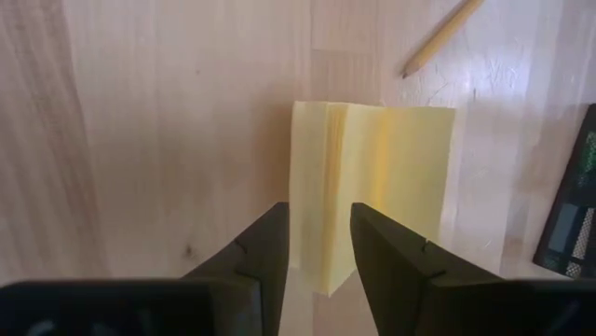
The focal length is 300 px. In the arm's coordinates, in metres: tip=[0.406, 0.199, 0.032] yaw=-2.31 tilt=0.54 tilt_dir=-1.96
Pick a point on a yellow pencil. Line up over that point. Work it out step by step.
Yellow pencil: at (425, 54)
Going straight down, the gripper lands at: (319, 212)
Offset right in the image ≈ 0.101 m
Offset up in the image ≈ 0.072 m
Image right, in the arm's axes = (cos(yaw), sin(yaw)) = (cos(-2.31), sin(-2.31)) = (-0.674, -0.739)
Image up, in the arm's axes = (-sin(yaw), cos(yaw)) = (0.739, -0.674)
Move = offset right · image right + offset up · image up = 0.101 · (-0.674, -0.739) + 0.072 · (0.739, -0.674) = (-0.015, -0.123) m
New position = tip + move = (0.406, 0.199) + (-0.015, -0.123) = (0.391, 0.076) m
Length of the move = √((-0.015)² + (-0.123)²) = 0.124 m
Lined up to begin with (within 0.02 m)? 0.124 ≥ 0.02, so no
